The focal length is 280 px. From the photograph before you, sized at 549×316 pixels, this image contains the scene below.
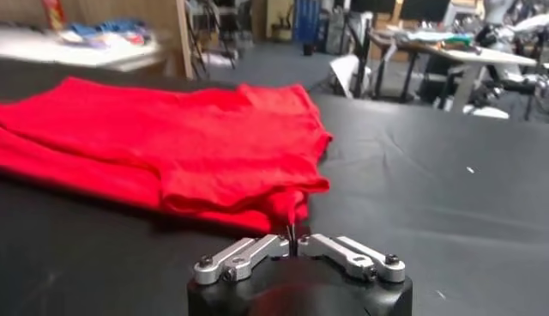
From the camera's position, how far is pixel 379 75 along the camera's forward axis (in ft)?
6.564

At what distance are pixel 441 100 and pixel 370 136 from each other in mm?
1992

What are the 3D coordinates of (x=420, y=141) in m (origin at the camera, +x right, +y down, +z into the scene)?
(0.220, -0.033, 0.427)

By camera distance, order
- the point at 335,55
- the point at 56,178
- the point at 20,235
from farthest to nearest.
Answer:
the point at 335,55
the point at 56,178
the point at 20,235

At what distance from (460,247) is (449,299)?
0.061 meters

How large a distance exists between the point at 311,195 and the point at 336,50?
20.100ft

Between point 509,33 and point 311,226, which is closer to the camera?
point 311,226

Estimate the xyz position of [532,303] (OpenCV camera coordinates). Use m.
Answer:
(0.183, 0.101, 0.201)

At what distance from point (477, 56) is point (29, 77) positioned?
1594mm

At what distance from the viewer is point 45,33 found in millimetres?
1164

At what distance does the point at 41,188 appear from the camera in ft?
0.944

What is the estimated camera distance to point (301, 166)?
0.954 ft

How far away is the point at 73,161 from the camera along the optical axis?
0.970ft

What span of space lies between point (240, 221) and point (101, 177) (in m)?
0.147

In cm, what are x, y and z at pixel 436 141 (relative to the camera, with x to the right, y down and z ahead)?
(24.5, -3.3, 42.9)

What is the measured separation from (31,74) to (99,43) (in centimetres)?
38.3

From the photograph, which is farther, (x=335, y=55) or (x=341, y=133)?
(x=335, y=55)

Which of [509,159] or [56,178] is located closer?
[56,178]

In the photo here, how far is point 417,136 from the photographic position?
0.442 metres

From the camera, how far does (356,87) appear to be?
7.154 feet

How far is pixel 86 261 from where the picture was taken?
0.214 metres

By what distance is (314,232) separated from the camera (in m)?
0.254

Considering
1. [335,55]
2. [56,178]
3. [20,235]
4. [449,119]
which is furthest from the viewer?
[335,55]
